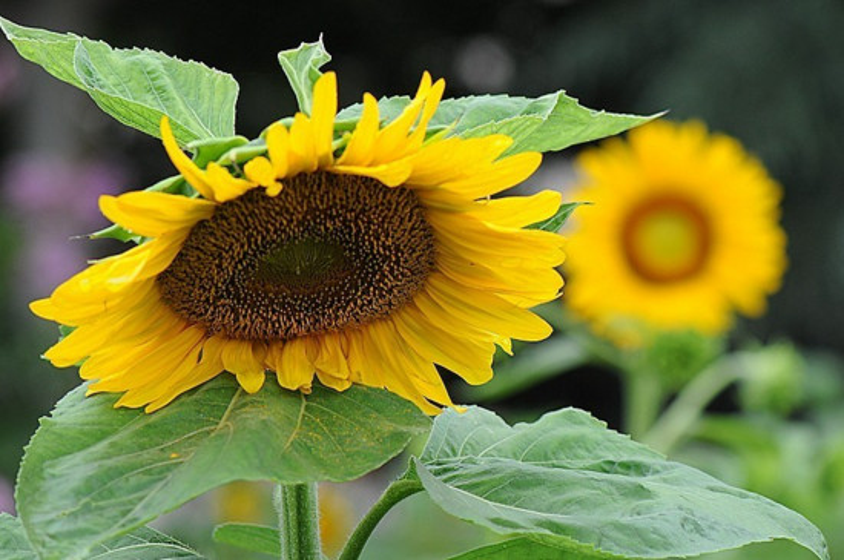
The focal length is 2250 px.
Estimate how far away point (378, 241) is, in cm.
89.6
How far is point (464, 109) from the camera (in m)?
0.889
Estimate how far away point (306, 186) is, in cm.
85.7
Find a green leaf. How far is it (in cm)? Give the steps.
Position in the image: (513, 118)
Opposite edges: (341, 112), (657, 115)
Apparent size = √((657 - 341)² + (115 - 112)²) = 316 px
Physical size ≈ 12.2 cm
Depth = focal length × physical size / apparent size = 2250 × 12.2 / 316 = 86.9 cm
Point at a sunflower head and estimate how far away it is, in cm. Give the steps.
Position in the image: (318, 261)
Opposite edges: (37, 312), (557, 206)
Apparent size = √((557 - 37)² + (312 - 206)²) = 531 px
Physical size ≈ 20.5 cm
Depth = focal length × physical size / apparent size = 2250 × 20.5 / 531 = 86.9 cm
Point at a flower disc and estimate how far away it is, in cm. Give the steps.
Position in the image: (303, 258)
Opposite edges: (161, 289), (428, 230)
Apparent size = √((428 - 161)² + (289 - 230)²) = 273 px
Physical size ≈ 10.7 cm
Depth = focal length × physical size / apparent size = 2250 × 10.7 / 273 = 88.2 cm
